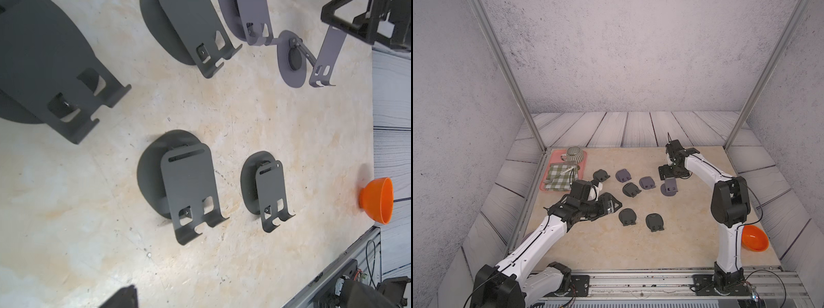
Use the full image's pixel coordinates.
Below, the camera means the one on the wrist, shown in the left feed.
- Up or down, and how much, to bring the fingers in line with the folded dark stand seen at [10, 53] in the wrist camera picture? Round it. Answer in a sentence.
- Go 8 centimetres up.
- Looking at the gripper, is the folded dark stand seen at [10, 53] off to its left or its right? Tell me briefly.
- Left for the folded dark stand seen at [10, 53].
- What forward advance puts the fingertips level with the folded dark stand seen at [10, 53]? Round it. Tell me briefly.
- 9 centimetres ahead.
